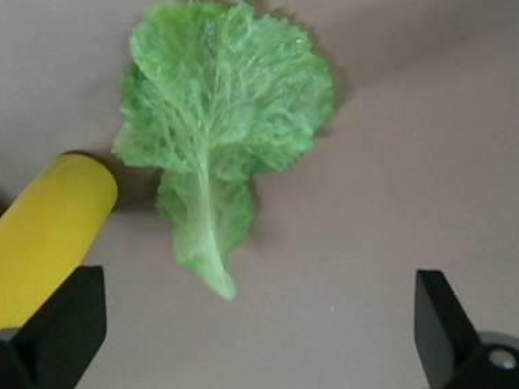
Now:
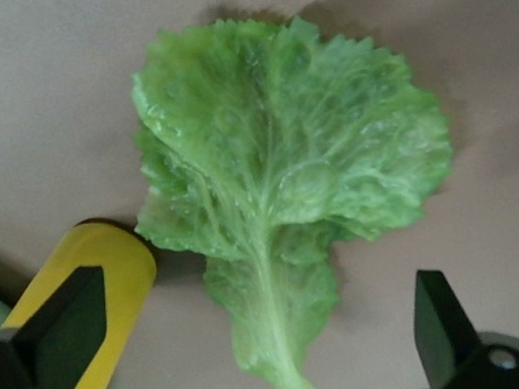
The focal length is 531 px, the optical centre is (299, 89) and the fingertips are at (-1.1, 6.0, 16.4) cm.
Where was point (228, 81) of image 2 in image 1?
[191, 42]
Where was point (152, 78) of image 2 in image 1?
[143, 31]
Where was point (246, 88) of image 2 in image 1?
[202, 49]
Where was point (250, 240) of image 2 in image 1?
[196, 157]
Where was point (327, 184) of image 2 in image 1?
[252, 115]
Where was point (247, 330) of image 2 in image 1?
[186, 231]
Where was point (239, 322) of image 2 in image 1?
[180, 226]
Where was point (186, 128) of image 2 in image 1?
[163, 67]
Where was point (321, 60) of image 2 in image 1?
[254, 29]
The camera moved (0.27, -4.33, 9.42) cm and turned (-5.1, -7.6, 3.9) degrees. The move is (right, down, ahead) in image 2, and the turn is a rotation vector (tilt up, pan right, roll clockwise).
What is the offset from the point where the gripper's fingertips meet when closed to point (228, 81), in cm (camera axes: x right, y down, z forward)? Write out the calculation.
In image 1: (191, 42)
Lens distortion: small
With the camera's turn undone = (191, 42) rotated by (5.1, 7.6, -3.9) degrees = (258, 0)
Disparity in y = 0 - 81 = -81 px
Pixels from centre = 0 - 89 = -89 px
Depth = (focal length * move down - pixels from centre * move ahead) / disparity = (531 * (-4.33) - (-89) * 9.42) / (-81) = (-2299.23 - (-838.38)) / (-81) = -1460.85 / (-81) = 18.0 cm
Right of the camera = (x - centre x) * depth / focal length = (228 - 299) * 18.0 / 531 = -2.4 cm
Down from the camera = (y - centre y) * depth / focal length = (81 - 89) * 18.0 / 531 = -0.3 cm
Offset = (right, down, depth) - fingertips = (-2.4, -0.3, 18.0) - (-1.1, 6.0, 16.4) = (-1.3, -6.3, 1.6) cm
Between the fingers? no
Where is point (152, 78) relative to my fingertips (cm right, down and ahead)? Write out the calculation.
In image 1: (143, 31)
Lens distortion: small
With the camera's turn undone = (143, 31) rotated by (5.1, 7.6, -3.9) degrees = (211, -7)
Disparity in y = -7 - 78 = -85 px
Pixels from centre = -7 - 89 = -96 px
Depth = (focal length * move down - pixels from centre * move ahead) / disparity = (531 * (-4.33) - (-96) * 9.42) / (-85) = (-2299.23 - (-904.32)) / (-85) = -1394.91 / (-85) = 16.4 cm
Right of the camera = (x - centre x) * depth / focal length = (152 - 299) * 16.4 / 531 = -4.5 cm
Down from the camera = (y - centre y) * depth / focal length = (78 - 89) * 16.4 / 531 = -0.3 cm
Offset = (right, down, depth) - fingertips = (-4.5, -0.3, 16.4) - (-1.1, 6.0, 16.4) = (-3.4, -6.3, 0.0) cm
Between the fingers? no
